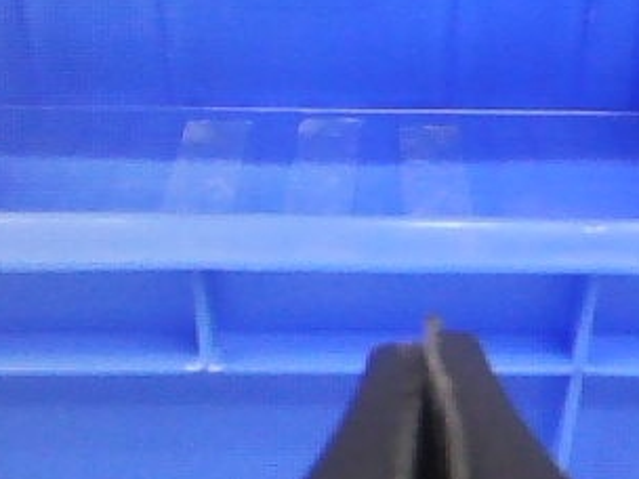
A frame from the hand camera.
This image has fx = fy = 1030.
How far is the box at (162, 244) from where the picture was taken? 7.1 inches
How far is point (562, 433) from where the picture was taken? 8.0 inches
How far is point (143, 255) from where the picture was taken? 7.0 inches
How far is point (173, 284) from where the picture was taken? 7.3 inches
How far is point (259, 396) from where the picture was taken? 8.1 inches
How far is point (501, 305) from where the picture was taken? 7.4 inches
